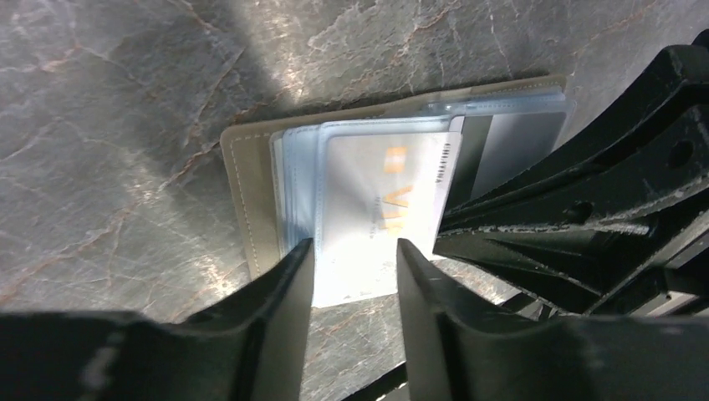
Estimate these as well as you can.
Which lies at the greater depth: the surface at (514, 206) or the surface at (582, 198)?
The surface at (514, 206) sits farther back.
Quick one: depth of the surface at (689, 150)?
Depth: 9.4 cm.
depth from camera for the surface at (291, 68)
11.6 cm, roughly.
If I'm looking through this camera, how far away is the surface at (296, 376)?
I'd estimate 10.0 cm.
